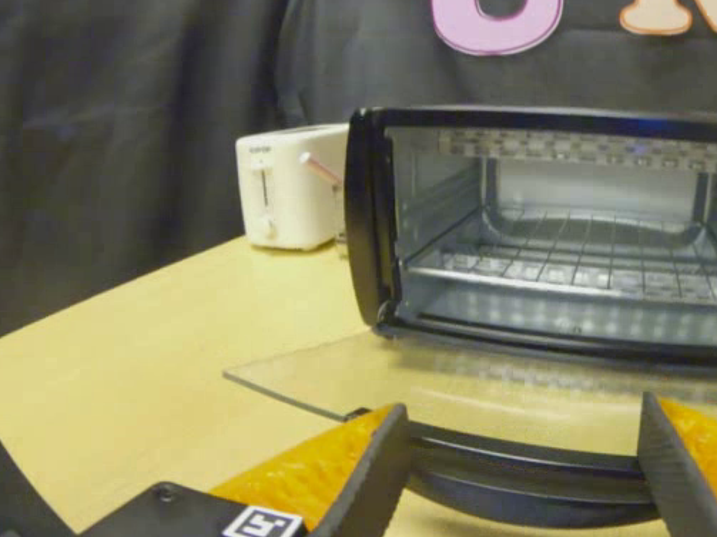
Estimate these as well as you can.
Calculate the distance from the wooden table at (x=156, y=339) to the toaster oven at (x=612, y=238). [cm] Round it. Straight line: 46 centimetres.
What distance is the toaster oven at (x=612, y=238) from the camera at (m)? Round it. Roughly 0.41 metres.
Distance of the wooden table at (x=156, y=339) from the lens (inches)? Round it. Approximately 17 inches.
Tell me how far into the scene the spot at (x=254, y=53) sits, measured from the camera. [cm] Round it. It's 84 centimetres away.
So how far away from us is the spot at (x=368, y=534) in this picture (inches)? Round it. That's 4 inches.
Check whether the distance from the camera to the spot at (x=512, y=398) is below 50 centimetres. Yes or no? yes
